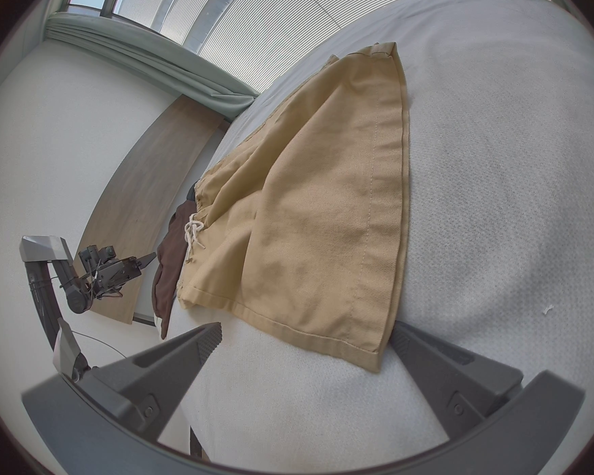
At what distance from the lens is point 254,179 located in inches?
8.15

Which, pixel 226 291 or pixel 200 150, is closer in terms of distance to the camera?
pixel 226 291

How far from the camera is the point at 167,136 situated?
34.47 inches

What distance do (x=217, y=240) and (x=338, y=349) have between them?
25.6 cm

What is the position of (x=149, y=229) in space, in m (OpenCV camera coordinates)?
(-0.785, -0.042, 0.767)

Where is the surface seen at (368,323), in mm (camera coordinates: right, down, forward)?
(33, 40, 73)

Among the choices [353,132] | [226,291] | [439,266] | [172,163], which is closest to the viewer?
[439,266]

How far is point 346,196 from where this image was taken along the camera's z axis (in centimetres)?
10.8

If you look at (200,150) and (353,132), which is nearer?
(353,132)

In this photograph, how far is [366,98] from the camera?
113 millimetres

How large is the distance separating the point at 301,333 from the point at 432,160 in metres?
0.122

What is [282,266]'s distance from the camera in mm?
126

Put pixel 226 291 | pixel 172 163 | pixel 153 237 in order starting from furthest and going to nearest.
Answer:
pixel 172 163 → pixel 153 237 → pixel 226 291

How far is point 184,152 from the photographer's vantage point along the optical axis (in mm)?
948

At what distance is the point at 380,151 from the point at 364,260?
2.88 inches

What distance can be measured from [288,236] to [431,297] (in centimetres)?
9.4

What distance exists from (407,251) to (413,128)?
8.2cm

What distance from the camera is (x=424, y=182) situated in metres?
0.075

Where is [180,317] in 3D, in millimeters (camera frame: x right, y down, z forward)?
(-238, 163, 302)

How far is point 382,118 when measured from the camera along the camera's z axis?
10.6 cm

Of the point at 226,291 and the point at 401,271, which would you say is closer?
the point at 401,271

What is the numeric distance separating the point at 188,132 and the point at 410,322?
1.411 m

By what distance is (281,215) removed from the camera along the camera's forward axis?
0.429 ft
